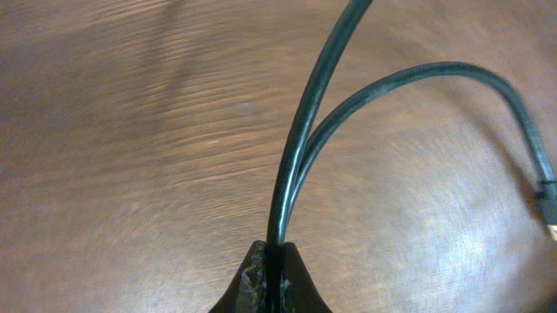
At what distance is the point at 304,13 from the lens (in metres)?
0.155

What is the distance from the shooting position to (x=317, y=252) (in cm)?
16.6

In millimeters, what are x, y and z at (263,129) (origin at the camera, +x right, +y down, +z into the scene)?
(-9, -16, 162)

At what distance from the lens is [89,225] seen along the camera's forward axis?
172mm

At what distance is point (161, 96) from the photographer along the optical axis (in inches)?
6.41

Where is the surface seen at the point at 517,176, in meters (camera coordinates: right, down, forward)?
(0.133, 0.011, 0.156)

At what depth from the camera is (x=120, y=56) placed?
0.162m

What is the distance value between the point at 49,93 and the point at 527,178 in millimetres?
280

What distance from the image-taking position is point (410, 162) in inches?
6.25

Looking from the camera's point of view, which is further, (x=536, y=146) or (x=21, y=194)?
(x=21, y=194)

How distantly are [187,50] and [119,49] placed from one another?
40 millimetres

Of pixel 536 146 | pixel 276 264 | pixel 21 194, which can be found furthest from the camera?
pixel 21 194

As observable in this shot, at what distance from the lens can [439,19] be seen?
151 millimetres

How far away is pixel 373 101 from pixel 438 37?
0.159 feet

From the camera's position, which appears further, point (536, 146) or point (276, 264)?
point (536, 146)

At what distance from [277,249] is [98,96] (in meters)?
0.147

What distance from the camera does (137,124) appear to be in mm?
165

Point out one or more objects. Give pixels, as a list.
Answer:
- looped cable (280, 218)
